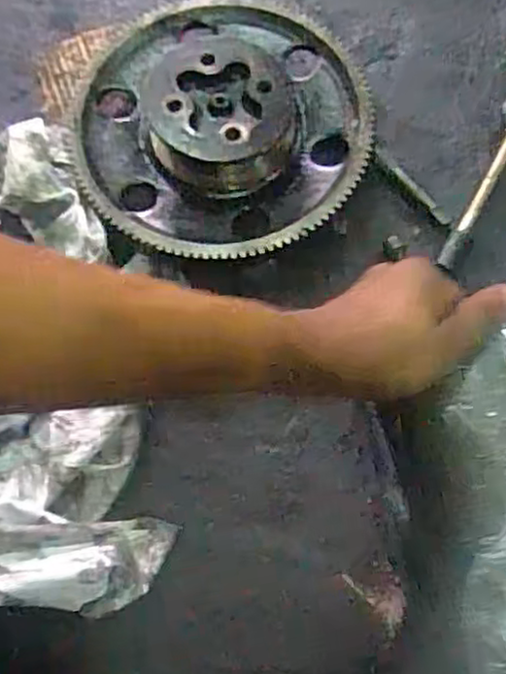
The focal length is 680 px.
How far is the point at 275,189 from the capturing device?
59.3 centimetres

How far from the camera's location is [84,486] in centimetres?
53.7

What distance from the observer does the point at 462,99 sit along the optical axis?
66.6 cm

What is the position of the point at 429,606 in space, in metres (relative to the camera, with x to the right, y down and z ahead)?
(0.135, 0.207, 0.499)

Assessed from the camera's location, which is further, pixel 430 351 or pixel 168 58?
pixel 168 58

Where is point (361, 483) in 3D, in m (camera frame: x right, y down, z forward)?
(0.088, 0.118, 0.535)

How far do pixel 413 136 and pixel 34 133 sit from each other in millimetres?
340

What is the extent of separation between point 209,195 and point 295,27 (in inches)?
6.95

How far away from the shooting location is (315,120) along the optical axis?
60.7 centimetres

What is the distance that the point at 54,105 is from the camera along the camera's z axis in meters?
0.670

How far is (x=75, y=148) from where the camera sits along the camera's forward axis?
63.3 centimetres

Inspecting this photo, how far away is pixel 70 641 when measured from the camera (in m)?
0.524

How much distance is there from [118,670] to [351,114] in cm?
49.2

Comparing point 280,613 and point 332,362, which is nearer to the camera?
point 332,362

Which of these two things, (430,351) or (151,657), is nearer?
(430,351)

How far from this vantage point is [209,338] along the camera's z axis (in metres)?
0.312

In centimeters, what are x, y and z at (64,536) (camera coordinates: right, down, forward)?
(-14.1, 15.2, 52.6)

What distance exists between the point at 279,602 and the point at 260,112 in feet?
1.302

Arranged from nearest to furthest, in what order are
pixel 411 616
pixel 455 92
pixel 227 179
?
1. pixel 411 616
2. pixel 227 179
3. pixel 455 92

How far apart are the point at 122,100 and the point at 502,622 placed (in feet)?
1.749

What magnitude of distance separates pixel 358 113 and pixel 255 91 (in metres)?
0.091

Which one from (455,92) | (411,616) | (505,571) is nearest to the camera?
(505,571)

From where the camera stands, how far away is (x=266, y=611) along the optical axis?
1.735 ft
